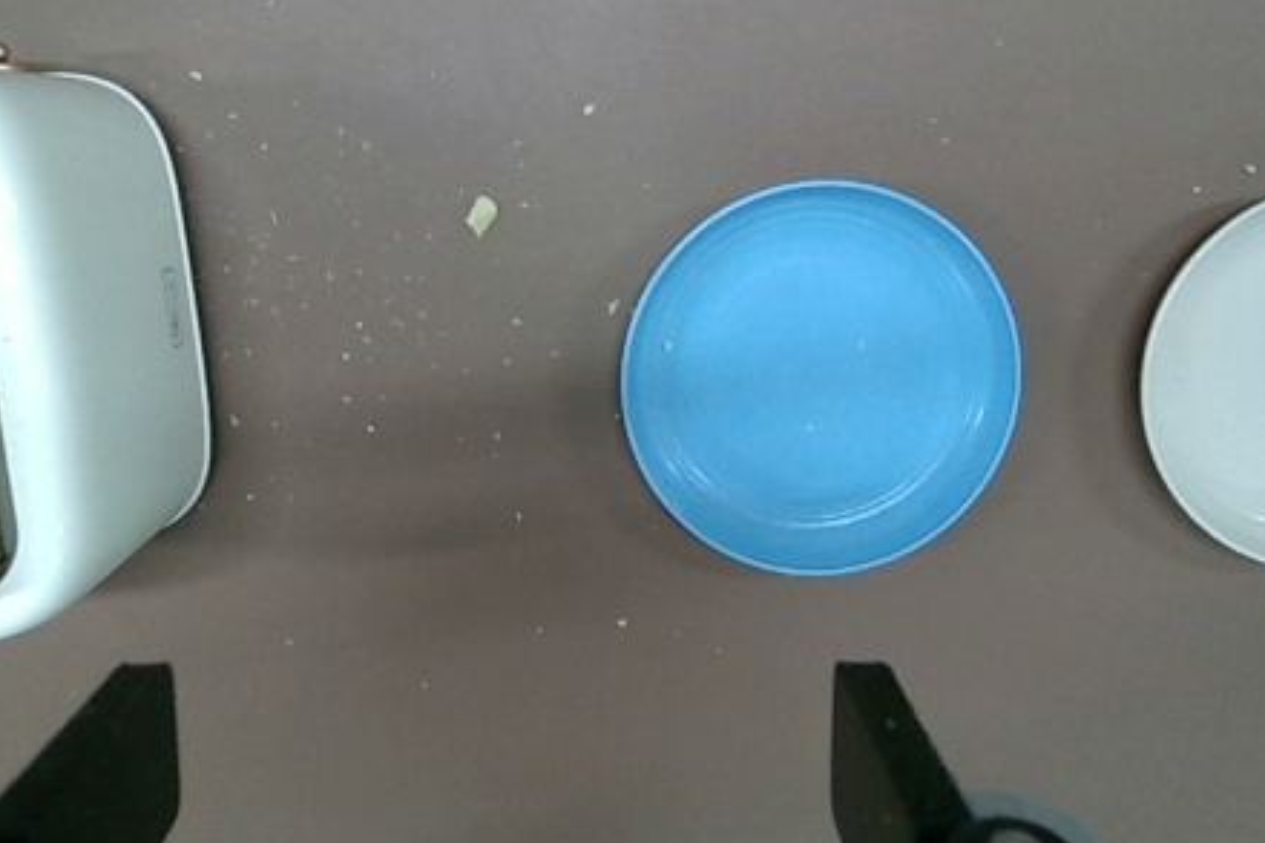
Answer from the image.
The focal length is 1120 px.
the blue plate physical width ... 19.8 cm
